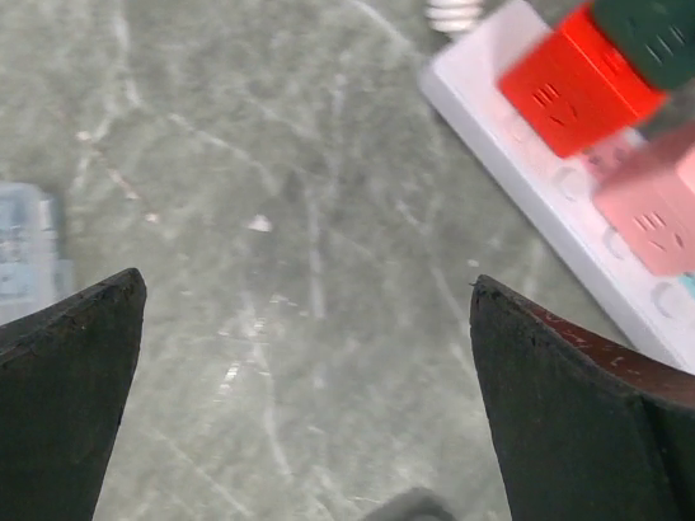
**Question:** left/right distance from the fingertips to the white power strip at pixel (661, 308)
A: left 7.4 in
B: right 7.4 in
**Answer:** B

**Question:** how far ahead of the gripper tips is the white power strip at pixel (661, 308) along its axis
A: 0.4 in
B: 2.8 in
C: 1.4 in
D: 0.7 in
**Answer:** B

